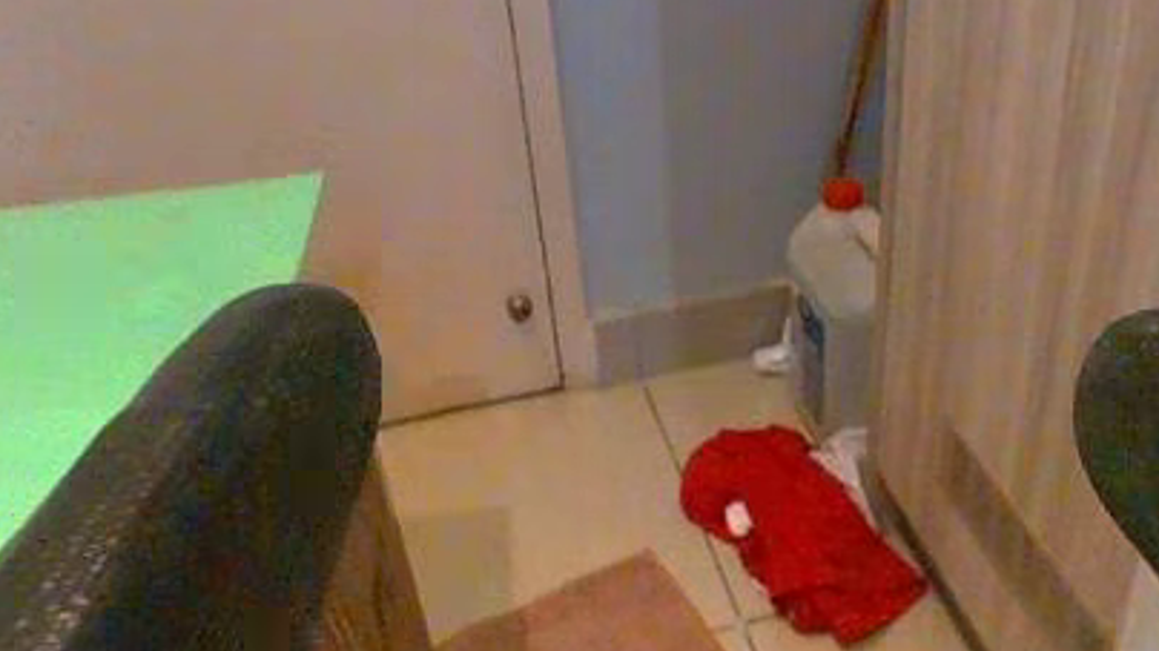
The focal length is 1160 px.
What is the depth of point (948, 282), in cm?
82.1
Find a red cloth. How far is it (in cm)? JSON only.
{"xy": [833, 575], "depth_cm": 99.3}
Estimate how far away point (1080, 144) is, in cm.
62.4
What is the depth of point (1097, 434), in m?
0.103
